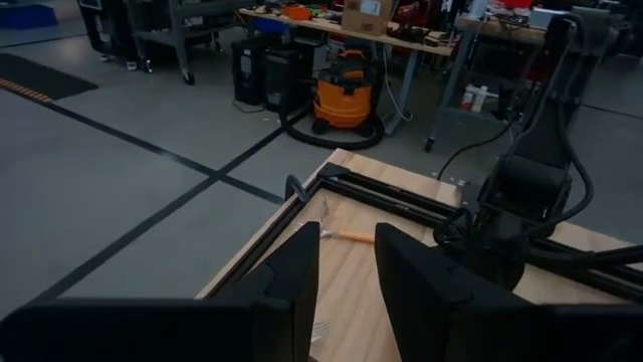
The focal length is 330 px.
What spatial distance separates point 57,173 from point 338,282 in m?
2.302

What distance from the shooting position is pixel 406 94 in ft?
9.526

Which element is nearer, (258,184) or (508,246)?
(508,246)

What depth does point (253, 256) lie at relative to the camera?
0.566 meters

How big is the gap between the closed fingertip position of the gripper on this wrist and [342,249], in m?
0.510

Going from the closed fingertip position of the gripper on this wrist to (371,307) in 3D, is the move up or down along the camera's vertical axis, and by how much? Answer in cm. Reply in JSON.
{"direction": "down", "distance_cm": 17.7}

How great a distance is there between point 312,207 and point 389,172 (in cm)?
24.2

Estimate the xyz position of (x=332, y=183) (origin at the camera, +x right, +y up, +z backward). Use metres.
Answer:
(0.019, 0.001, -0.751)

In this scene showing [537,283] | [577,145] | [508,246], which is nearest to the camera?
[508,246]

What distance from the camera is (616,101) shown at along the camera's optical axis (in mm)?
4013

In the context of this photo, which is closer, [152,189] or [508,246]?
[508,246]

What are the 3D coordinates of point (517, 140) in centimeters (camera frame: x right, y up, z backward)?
(24.1, 5.4, -40.0)

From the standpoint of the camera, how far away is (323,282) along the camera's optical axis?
0.548 metres

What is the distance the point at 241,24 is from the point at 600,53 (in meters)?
4.534

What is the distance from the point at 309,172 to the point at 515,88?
2012 millimetres

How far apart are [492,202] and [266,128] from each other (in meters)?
2.537

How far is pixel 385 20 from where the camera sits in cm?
249.6

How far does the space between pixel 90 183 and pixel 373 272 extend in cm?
210.9

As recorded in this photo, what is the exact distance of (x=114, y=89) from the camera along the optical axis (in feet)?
10.287

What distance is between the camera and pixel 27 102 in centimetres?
276.1

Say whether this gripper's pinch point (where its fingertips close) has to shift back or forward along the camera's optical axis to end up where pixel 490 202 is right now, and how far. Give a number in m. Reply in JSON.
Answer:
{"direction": "forward", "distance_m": 0.295}

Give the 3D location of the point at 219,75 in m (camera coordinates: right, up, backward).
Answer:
(-1.179, 1.225, -3.675)

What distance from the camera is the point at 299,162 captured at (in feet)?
7.911

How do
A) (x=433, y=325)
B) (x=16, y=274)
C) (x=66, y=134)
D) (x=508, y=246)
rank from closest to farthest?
(x=433, y=325) → (x=508, y=246) → (x=16, y=274) → (x=66, y=134)

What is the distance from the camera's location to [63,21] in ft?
15.881

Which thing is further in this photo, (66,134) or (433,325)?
(66,134)

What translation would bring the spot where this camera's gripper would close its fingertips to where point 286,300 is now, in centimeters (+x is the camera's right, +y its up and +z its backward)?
(-1.7, -0.2, 5.1)
